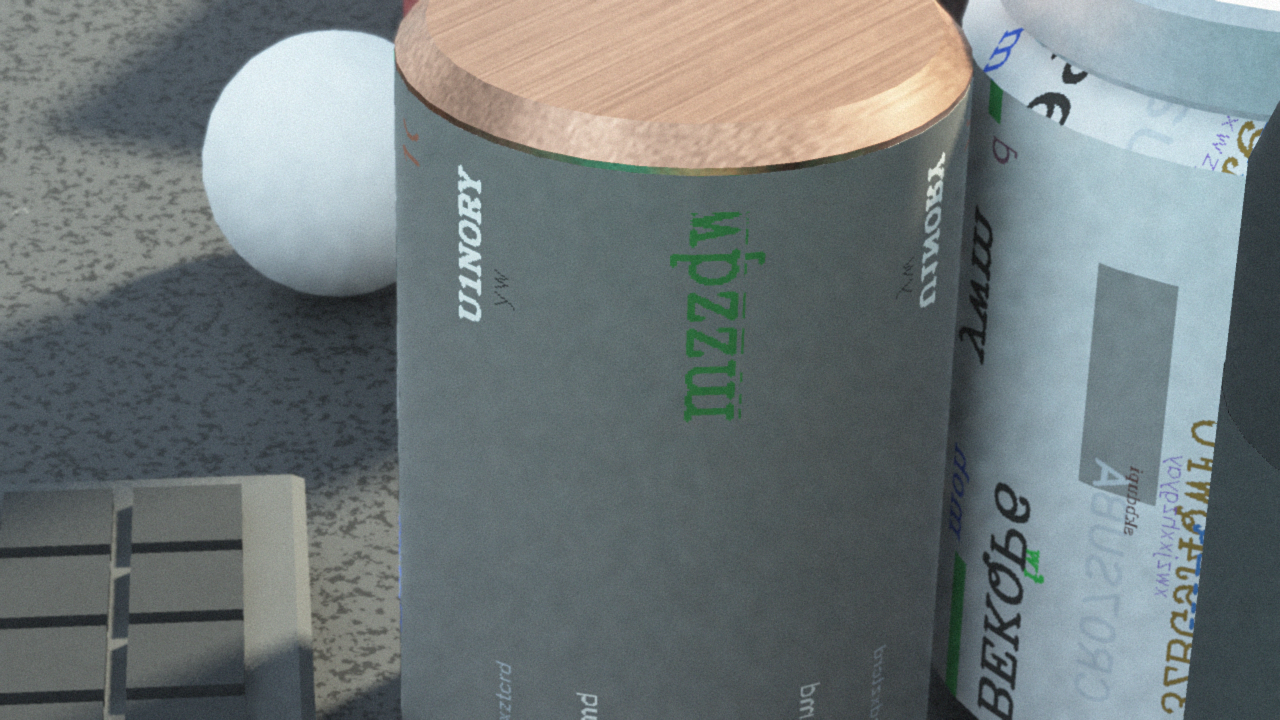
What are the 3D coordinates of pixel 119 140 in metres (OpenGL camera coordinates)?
(-0.099, 0.042, -0.676)

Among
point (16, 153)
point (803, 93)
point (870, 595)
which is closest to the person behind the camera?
point (803, 93)

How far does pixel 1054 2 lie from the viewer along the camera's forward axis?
1.475 feet

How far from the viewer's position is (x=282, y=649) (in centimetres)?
49.5

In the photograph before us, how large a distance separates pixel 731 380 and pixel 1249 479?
3.95 inches

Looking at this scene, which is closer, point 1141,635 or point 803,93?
point 803,93

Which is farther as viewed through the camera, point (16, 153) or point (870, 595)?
point (16, 153)

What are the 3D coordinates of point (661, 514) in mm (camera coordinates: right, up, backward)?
(3, -19, -443)

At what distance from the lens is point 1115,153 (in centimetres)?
44.4

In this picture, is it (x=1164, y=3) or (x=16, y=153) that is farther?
(x=16, y=153)

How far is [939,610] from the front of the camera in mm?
504

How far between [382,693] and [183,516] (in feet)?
0.132

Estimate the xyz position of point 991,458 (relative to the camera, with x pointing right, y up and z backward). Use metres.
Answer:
(0.048, -0.013, -0.480)

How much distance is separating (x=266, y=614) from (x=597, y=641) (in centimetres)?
6.9

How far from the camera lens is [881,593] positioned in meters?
0.463

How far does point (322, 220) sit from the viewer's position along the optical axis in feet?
1.950

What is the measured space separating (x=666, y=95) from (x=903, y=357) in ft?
0.155

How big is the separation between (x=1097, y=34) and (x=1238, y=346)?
10.4cm

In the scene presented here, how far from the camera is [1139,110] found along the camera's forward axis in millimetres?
444

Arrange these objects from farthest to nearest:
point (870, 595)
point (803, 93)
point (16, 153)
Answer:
point (16, 153), point (870, 595), point (803, 93)

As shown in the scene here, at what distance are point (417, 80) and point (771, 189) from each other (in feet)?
0.159

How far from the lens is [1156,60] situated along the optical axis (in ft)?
1.441

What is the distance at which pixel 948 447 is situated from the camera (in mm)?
493
